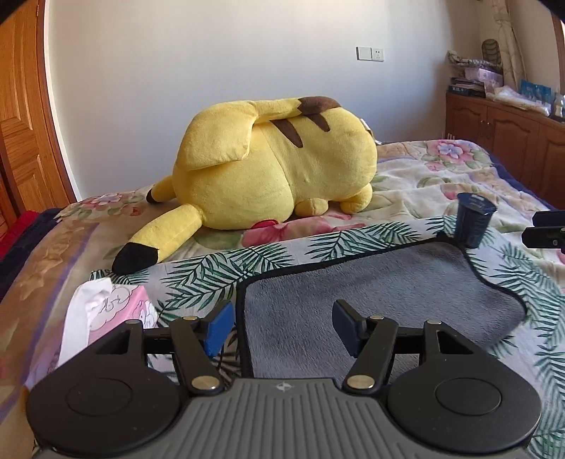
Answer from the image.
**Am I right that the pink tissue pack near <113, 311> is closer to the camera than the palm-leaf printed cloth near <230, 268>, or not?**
yes

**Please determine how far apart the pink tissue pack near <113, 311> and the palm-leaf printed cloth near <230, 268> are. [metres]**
~0.162 m

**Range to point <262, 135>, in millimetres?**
416 mm or so.

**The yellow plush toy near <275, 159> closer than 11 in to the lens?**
no

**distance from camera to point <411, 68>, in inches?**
Looks like 46.6 in.

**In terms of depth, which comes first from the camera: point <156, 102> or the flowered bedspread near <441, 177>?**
Should be the flowered bedspread near <441, 177>.

